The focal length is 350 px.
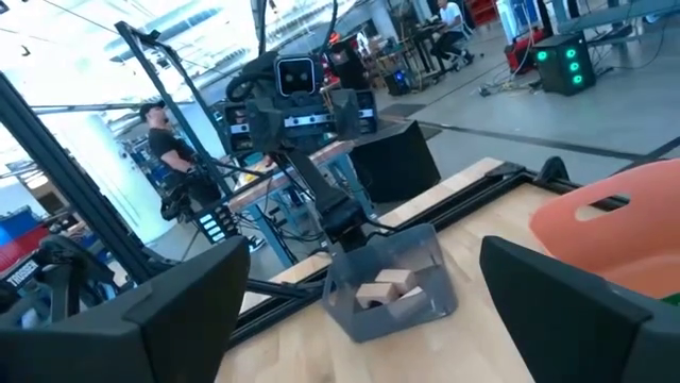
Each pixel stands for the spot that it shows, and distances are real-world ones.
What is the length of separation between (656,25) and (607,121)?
142.9 cm

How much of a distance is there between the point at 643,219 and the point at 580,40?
11.167ft

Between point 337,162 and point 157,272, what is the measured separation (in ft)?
5.08

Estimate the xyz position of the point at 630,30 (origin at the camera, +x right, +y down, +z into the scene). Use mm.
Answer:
(2648, -1443, 3062)

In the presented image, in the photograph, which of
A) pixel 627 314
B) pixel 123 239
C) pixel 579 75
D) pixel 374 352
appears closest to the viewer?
pixel 627 314

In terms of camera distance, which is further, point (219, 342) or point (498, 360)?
point (498, 360)

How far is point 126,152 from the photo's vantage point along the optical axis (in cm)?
471.0

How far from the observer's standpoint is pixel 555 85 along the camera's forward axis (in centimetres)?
322.7

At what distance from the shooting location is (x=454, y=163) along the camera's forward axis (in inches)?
116.94

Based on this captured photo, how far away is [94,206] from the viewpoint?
56.1cm

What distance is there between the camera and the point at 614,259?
38.7 centimetres

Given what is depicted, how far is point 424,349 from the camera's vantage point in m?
0.45

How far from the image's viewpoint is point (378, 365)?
46.3cm

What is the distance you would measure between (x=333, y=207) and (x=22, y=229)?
385.3cm

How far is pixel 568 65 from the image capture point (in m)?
3.02

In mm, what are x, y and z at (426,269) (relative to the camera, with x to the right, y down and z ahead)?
(149, 134, 574)

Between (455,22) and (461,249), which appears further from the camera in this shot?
(455,22)

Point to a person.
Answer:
(171,150)
